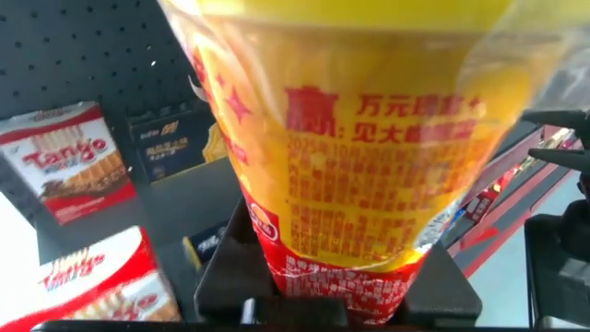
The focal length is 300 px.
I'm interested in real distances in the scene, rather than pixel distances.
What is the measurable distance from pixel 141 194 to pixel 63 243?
0.107 meters

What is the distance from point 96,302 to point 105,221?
241 millimetres

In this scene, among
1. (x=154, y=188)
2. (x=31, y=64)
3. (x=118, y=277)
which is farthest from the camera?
(x=154, y=188)

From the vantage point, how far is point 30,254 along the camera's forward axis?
37.6 centimetres

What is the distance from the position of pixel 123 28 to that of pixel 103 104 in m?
0.095

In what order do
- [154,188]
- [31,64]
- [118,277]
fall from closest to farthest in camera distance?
1. [118,277]
2. [31,64]
3. [154,188]

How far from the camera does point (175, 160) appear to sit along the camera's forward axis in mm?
447

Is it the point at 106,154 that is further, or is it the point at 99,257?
the point at 106,154

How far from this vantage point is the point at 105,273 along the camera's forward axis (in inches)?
8.10

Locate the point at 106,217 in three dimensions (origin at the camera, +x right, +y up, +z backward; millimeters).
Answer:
(-259, -63, -409)

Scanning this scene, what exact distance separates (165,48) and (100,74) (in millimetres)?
84

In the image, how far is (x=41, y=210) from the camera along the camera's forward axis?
0.375 metres

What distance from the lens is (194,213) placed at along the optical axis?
433mm

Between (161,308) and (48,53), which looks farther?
(48,53)

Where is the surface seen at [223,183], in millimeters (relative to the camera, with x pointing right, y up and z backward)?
(-120, -20, -490)

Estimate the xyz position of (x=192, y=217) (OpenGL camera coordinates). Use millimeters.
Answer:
(-148, -65, -427)

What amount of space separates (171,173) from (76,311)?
0.912ft

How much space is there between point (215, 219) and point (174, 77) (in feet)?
0.670

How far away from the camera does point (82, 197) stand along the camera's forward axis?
37.2 centimetres

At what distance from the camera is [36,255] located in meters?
0.373

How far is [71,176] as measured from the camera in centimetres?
35.2

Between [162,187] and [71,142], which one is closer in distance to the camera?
[71,142]

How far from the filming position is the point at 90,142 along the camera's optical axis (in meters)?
0.350
